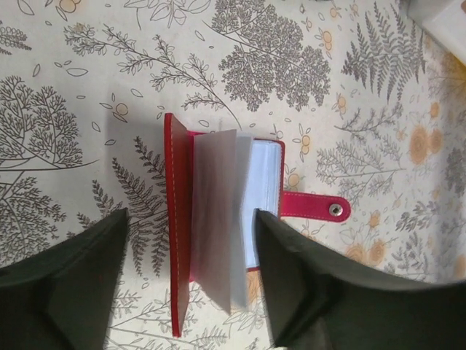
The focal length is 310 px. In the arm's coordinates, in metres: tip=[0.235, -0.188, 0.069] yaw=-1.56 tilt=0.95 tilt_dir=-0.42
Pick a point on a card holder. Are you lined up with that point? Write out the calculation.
Card holder: pixel (327, 208)
Where the gripper would land if it went straight down: (180, 214)
Gap right in the picture ≈ 0.140 m
Gap up in the picture ≈ -0.008 m
Picture right, in the arm's axes = (cos(yaw), sin(yaw)) = (cos(-1.56), sin(-1.56)) = (0.011, -1.000)
Picture up, in the arm's axes = (-sin(yaw), cos(yaw)) = (1.000, 0.011)
Move = gap right × picture right + gap up × picture up = 0.140 × (0.011, -1.000) + (-0.008) × (1.000, 0.011) = (-0.006, -0.140) m
Target = tip + move = (0.235, -0.188) + (-0.006, -0.140) = (0.229, -0.328) m
Length of the move = √((-0.006)² + (-0.140)²) = 0.140 m
Lined up (within 0.02 m)? 0.140 ≥ 0.02, so no
